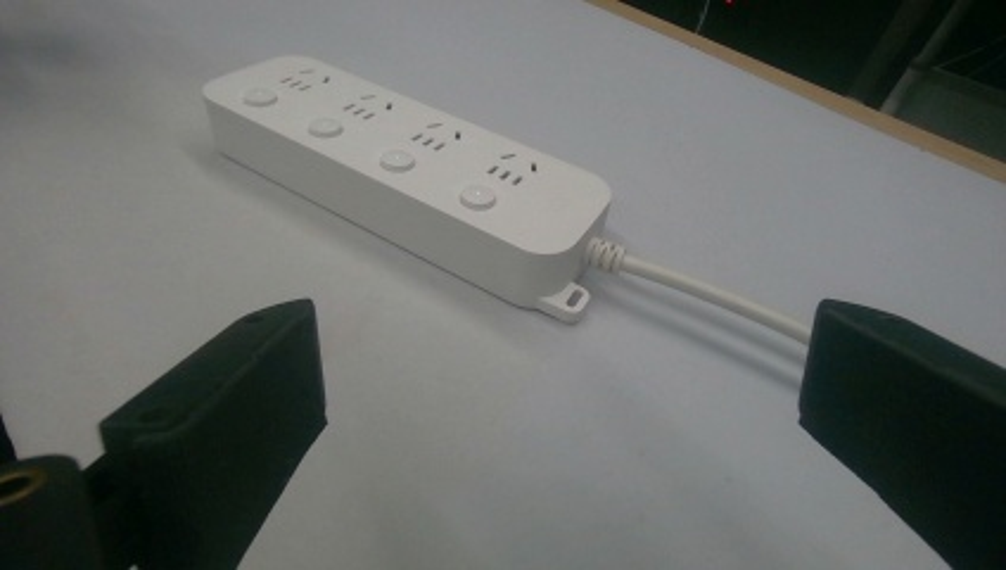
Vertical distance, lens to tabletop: 16.1 cm
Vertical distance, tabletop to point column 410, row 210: 2.5 cm
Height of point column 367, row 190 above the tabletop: 2.4 cm
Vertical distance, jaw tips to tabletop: 7.8 cm
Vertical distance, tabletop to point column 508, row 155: 3.2 cm
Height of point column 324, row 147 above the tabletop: 3.1 cm
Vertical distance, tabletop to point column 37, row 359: 0.0 cm
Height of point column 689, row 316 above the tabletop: 0.0 cm
